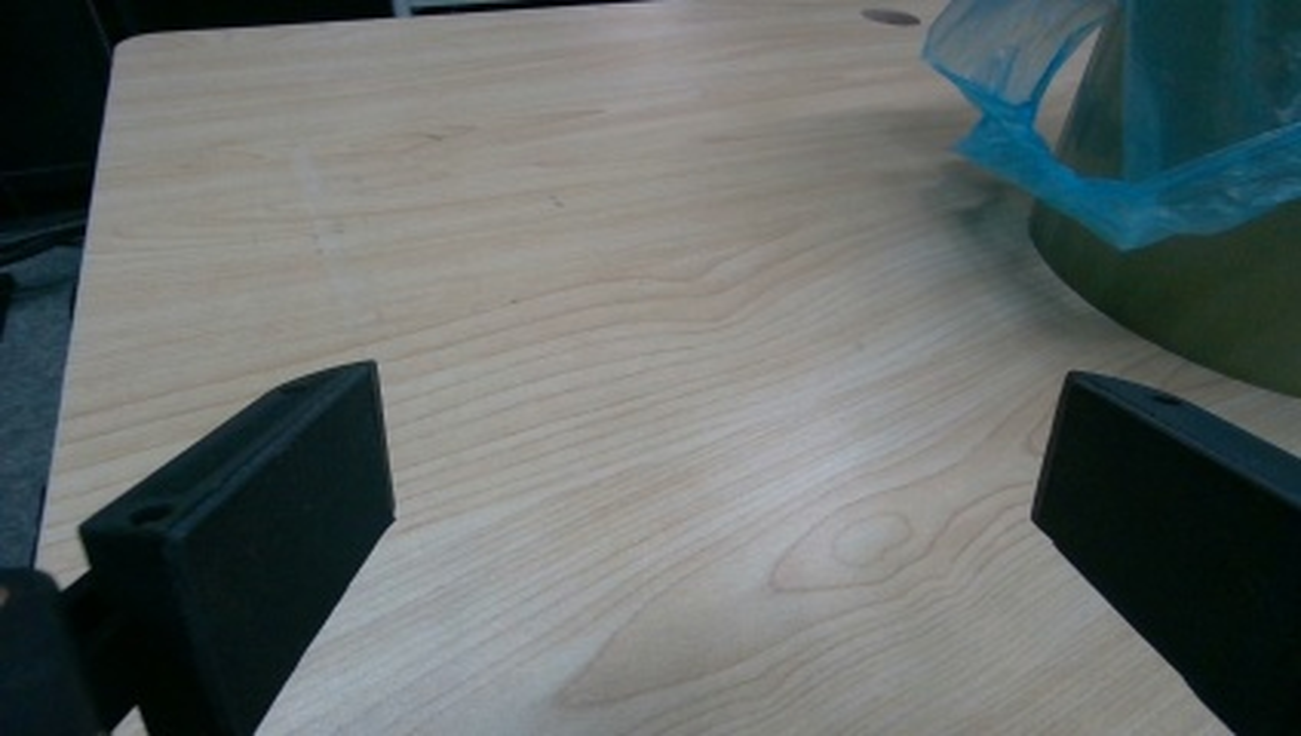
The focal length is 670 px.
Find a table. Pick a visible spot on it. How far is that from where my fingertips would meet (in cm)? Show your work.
Where the fingertips would meet: pixel (707, 412), depth ~ 11.4 cm
Table: pixel (615, 308), depth ~ 24.0 cm
Ahead = object depth - fingertip depth = 24.0 - 11.4 = 12.6 cm
Right of the fingertips ~ -2.2 cm
Down from the fingertips ~ -2.9 cm
Total distance = sqrt(ahead**2 + right**2 + down**2) = sqrt(12.6**2 + (-2.2)**2 + (-2.9)**2) = 13.1 cm
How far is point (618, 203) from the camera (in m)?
0.295
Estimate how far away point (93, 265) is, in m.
0.239
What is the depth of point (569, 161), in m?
0.323
